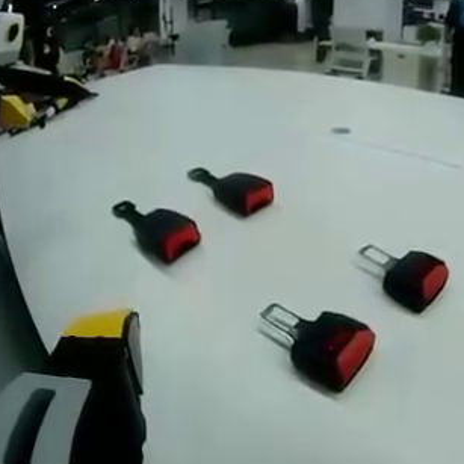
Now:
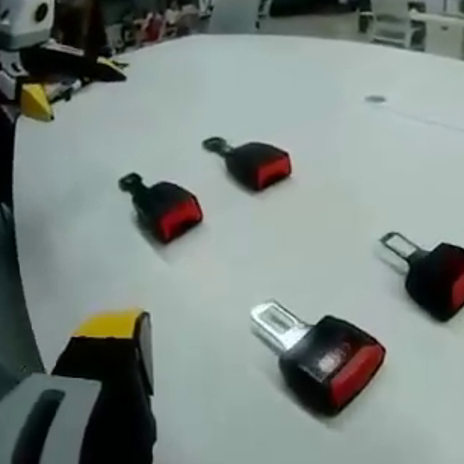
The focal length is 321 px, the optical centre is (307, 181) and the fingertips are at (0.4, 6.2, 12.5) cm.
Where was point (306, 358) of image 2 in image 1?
[311, 347]
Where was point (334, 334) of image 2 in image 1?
[333, 326]
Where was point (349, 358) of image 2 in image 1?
[348, 343]
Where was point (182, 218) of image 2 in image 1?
[182, 240]
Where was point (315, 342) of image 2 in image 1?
[317, 333]
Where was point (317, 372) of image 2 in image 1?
[323, 357]
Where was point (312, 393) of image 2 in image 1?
[320, 374]
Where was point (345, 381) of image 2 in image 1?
[348, 361]
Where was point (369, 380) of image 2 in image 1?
[364, 360]
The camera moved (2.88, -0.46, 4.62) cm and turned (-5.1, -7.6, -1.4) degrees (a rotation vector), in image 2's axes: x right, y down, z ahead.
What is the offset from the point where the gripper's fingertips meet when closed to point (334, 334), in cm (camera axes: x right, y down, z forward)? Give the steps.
Same point in image 1: (333, 326)
Lens distortion: large, but it mostly cancels out here
Corrected for the turn = (333, 326) rotated by (5.1, 7.6, 1.4) degrees = (372, 296)
Disparity in x = 372 - 334 = 38 px
Pixels from centre = 372 - 307 = 65 px
Depth = (focal length * move right - pixels from centre * move ahead) / disparity = (321 * 2.88 - 65 * 4.62) / 38 = (924.48 - 300.3) / 38 = 624.18 / 38 = 16.4 cm
Right of the camera: about 1.5 cm
Down from the camera: about 8.5 cm
Offset = (right, down, depth) - fingertips = (1.5, 8.5, 16.4) - (0.4, 6.2, 12.5) = (1.1, 2.3, 3.9) cm
If I closed now, would that point be between the fingertips? no
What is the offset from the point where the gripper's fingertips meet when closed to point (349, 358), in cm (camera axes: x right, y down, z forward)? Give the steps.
Same point in image 1: (348, 343)
Lens distortion: too large to triangulate
Depth: about 15.2 cm
Right of the camera: about 2.2 cm
Down from the camera: about 9.5 cm
Offset = (right, down, depth) - fingertips = (2.2, 9.5, 15.2) - (0.4, 6.2, 12.5) = (1.8, 3.3, 2.7) cm
If I closed now, would that point be between the fingertips? no
